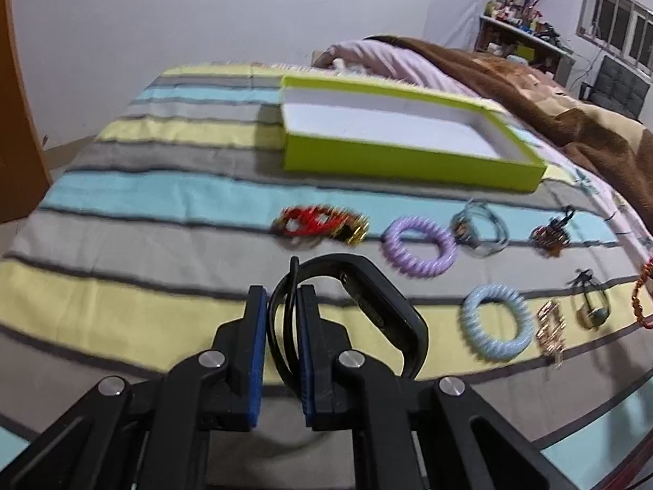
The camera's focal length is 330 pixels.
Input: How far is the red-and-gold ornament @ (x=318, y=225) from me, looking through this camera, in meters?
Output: ~0.201 m
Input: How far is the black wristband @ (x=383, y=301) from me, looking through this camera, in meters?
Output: ~0.117 m
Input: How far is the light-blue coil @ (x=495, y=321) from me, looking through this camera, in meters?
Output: ~0.162 m
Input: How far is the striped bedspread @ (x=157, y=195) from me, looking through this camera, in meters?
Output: ~0.227 m
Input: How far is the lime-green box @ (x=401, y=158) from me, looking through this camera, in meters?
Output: ~0.251 m
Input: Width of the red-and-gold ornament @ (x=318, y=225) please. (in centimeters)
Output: ~2.2 cm
